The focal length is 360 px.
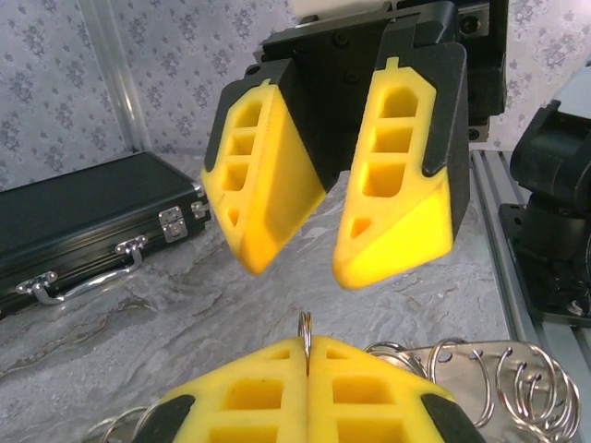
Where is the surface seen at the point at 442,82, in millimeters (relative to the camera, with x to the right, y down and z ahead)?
(39, -38, 98)

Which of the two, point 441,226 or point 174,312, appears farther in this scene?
point 174,312

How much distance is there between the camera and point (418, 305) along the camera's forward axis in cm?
34.3

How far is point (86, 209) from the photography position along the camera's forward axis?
411mm

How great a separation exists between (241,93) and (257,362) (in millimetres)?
96

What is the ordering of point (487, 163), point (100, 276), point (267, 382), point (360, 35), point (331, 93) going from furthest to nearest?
point (487, 163) → point (100, 276) → point (331, 93) → point (360, 35) → point (267, 382)

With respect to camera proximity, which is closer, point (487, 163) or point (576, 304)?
point (576, 304)

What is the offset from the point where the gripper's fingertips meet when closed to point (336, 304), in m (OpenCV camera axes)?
(0.034, 0.045, 0.259)

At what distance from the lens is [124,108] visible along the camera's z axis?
80.5 cm

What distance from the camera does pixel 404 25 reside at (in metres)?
0.111

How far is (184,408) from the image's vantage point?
0.061m

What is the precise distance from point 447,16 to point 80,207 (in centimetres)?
43.3

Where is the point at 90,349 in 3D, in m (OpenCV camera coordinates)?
(-0.190, 0.115, 0.324)

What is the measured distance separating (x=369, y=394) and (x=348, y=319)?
10.58 inches

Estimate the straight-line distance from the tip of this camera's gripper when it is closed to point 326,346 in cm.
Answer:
1.2

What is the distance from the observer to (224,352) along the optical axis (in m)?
0.312

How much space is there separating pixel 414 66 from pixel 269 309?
0.287 metres

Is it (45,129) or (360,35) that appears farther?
(45,129)

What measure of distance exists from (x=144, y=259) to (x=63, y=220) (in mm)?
96

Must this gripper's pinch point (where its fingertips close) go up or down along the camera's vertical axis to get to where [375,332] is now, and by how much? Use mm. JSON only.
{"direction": "down", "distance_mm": 62}

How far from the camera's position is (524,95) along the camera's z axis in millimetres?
576

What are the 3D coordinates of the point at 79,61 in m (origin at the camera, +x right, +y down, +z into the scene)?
(-0.435, -0.318, 0.708)

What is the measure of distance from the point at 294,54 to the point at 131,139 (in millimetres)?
817

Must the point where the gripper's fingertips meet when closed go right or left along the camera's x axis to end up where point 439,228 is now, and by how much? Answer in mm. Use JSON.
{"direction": "right", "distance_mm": 37}

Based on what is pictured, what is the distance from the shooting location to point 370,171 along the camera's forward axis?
102 millimetres

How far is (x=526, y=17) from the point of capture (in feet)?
1.714

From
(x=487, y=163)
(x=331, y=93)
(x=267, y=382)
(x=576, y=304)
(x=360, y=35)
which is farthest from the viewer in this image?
(x=487, y=163)
